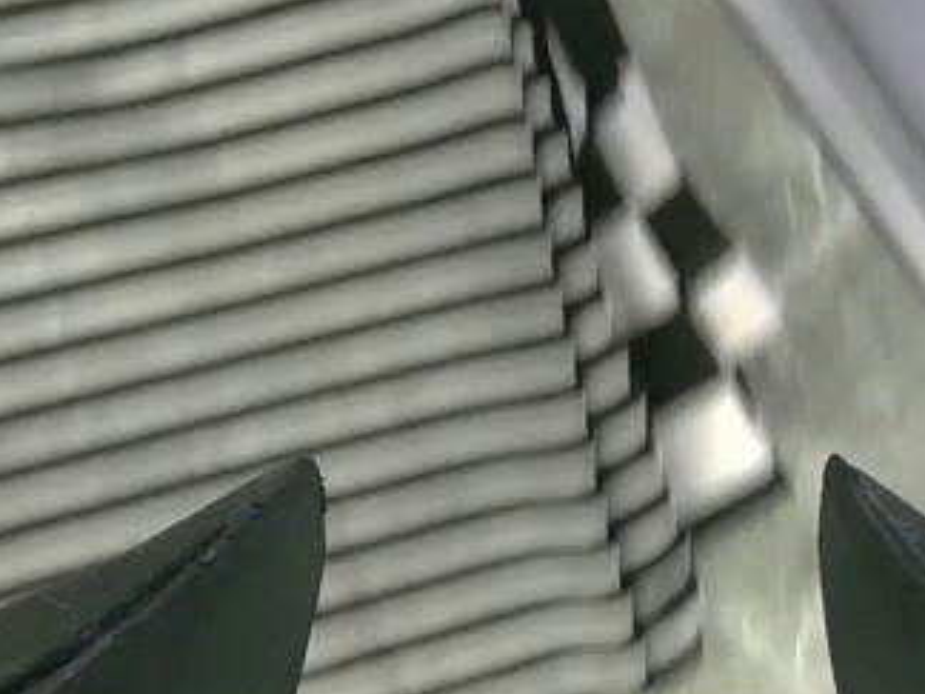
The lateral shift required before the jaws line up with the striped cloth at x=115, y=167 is 76 mm to the left.
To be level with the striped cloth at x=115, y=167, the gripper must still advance 60 mm.
